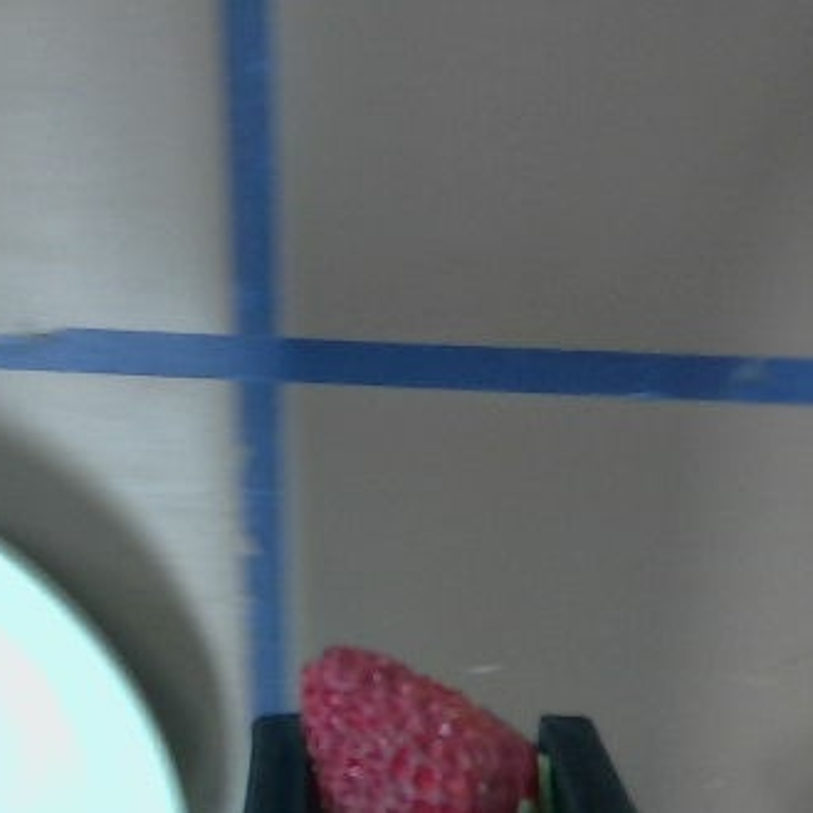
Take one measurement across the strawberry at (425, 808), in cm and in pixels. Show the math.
Physical size ≈ 2.7 cm
Opposite edges: (322, 808), (544, 808)
Apparent size = 544 - 322 = 222 px
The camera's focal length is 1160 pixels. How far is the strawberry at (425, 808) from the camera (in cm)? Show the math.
Depth = focal length · physical size / apparent size = 1160 · 2.7 / 222 = 14.1 cm
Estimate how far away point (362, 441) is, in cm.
24.4
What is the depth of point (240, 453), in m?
0.248
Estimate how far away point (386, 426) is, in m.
0.242
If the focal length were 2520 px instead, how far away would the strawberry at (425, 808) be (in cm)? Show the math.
Depth = focal length · physical size / apparent size = 2520 · 2.7 / 222 = 30.6 cm
